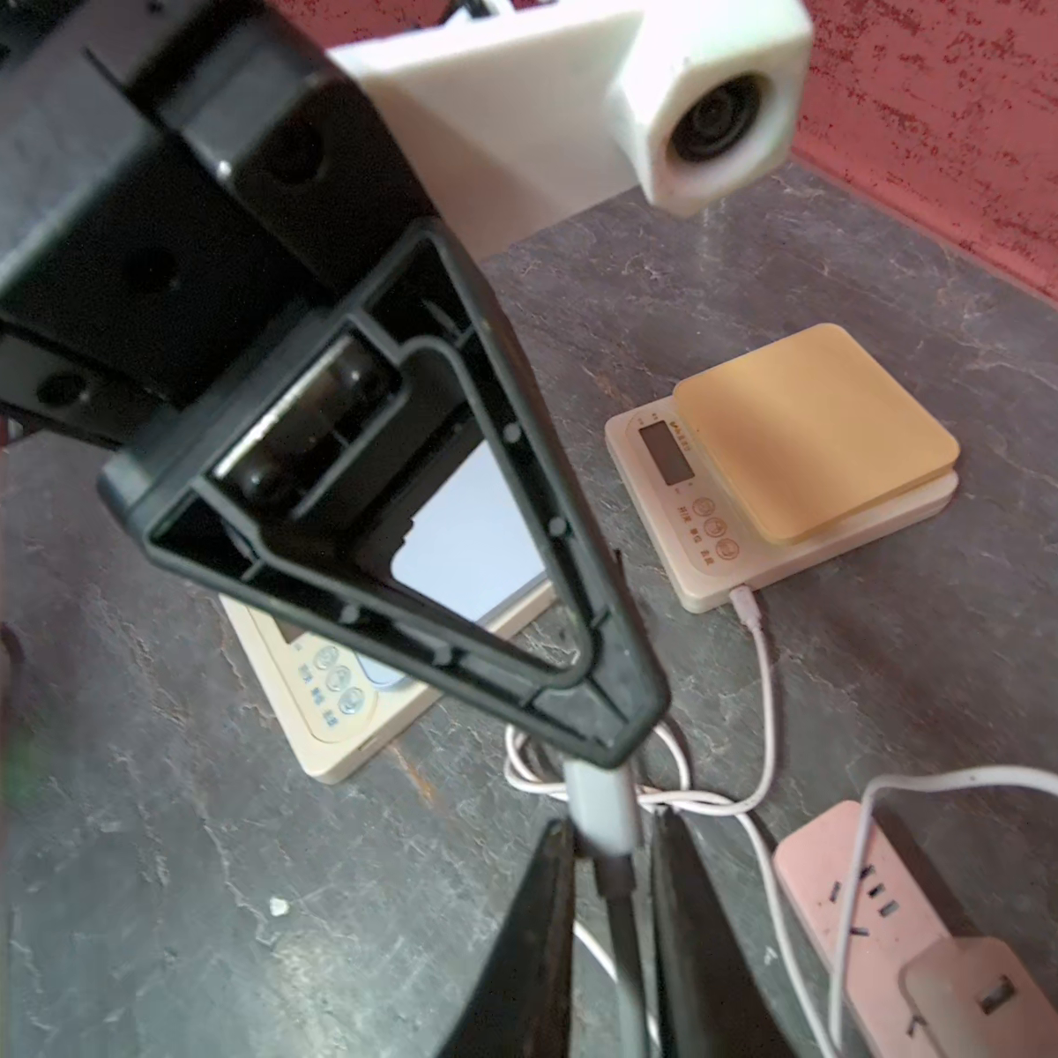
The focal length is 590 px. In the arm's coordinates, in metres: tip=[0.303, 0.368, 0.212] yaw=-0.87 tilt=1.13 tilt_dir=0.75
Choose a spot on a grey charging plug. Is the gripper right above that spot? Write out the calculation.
Grey charging plug: pixel (599, 800)
Spot straight below the gripper: (607, 857)
Error right in the picture ≈ 0.000 m
Error up in the picture ≈ 0.005 m
Picture right, in the arm's axes = (cos(yaw), sin(yaw)) = (cos(-0.87), sin(-0.87)) = (0.645, -0.764)
Picture up, in the arm's axes = (-sin(yaw), cos(yaw)) = (0.764, 0.645)
Move = error right * picture right + error up * picture up = 0.000 * (0.645, -0.764) + 0.005 * (0.764, 0.645) = (0.004, 0.003) m
Target = tip + move = (0.303, 0.368) + (0.004, 0.003) = (0.307, 0.371) m
Distance to move = sqrt(0.004^2 + 0.003^2) = 0.005 m
Lined up (within 0.02 m)? 0.005 < 0.02, so yes
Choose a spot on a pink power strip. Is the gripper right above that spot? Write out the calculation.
Pink power strip: pixel (868, 899)
Spot straight below the gripper: (607, 857)
Error right in the picture ≈ 0.085 m
Error up in the picture ≈ 0.014 m (measured in the arm's xy plane; from this camera angle, the point appears below the landing spot)
Picture right, in the arm's axes = (cos(yaw), sin(yaw)) = (cos(-0.87), sin(-0.87)) = (0.645, -0.764)
Picture up, in the arm's axes = (-sin(yaw), cos(yaw)) = (0.764, 0.645)
Move = error right * picture right + error up * picture up = 0.085 * (0.645, -0.764) + 0.014 * (0.764, 0.645) = (0.066, -0.056) m
Target = tip + move = (0.303, 0.368) + (0.066, -0.056) = (0.369, 0.312) m
Distance to move = sqrt(0.066^2 + (-0.056)^2) = 0.087 m
Lined up (within 0.02 m)? 0.087 >= 0.02, so no
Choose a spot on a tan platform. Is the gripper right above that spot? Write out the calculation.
Tan platform: pixel (814, 430)
Spot straight below the gripper: (607, 857)
Error right in the picture ≈ 0.107 m
Error up in the picture ≈ 0.233 m
Picture right, in the arm's axes = (cos(yaw), sin(yaw)) = (cos(-0.87), sin(-0.87)) = (0.645, -0.764)
Picture up, in the arm's axes = (-sin(yaw), cos(yaw)) = (0.764, 0.645)
Move = error right * picture right + error up * picture up = 0.107 * (0.645, -0.764) + 0.233 * (0.764, 0.645) = (0.247, 0.069) m
Target = tip + move = (0.303, 0.368) + (0.247, 0.069) = (0.550, 0.437) m
Distance to move = sqrt(0.247^2 + 0.069^2) = 0.256 m
Lined up (within 0.02 m)? 0.256 >= 0.02, so no
